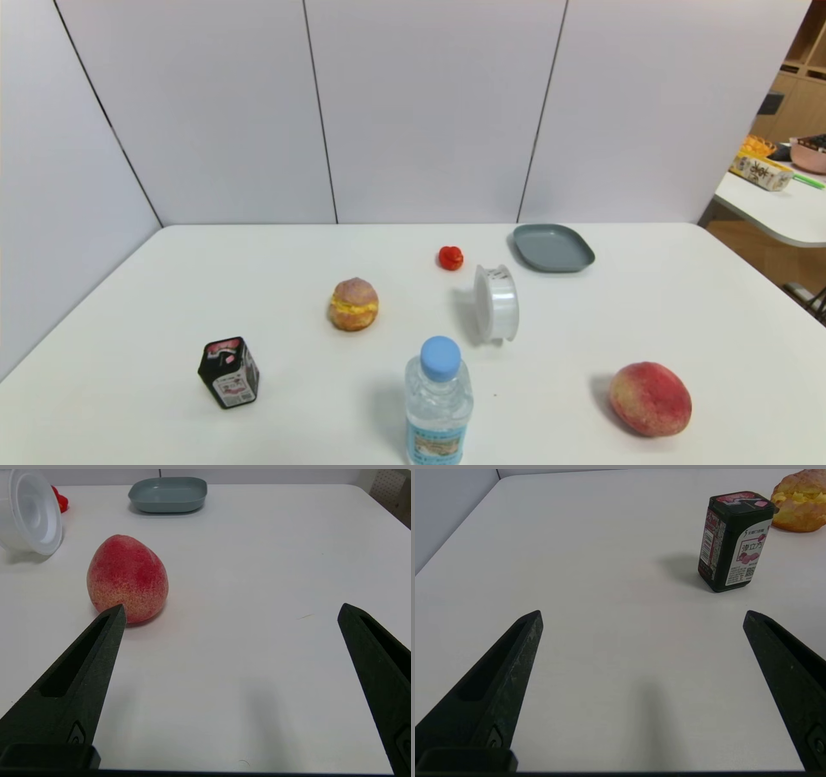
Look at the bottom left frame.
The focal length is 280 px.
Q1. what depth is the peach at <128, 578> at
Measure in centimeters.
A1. 22.1 cm.

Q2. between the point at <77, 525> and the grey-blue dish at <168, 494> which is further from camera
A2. The grey-blue dish at <168, 494>.

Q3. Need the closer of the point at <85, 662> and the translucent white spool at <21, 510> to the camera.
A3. The point at <85, 662>.

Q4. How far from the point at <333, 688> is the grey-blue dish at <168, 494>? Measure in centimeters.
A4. 45.9 cm.

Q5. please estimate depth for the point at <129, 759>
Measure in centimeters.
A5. 17.5 cm.

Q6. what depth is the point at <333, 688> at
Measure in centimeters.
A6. 21.2 cm.

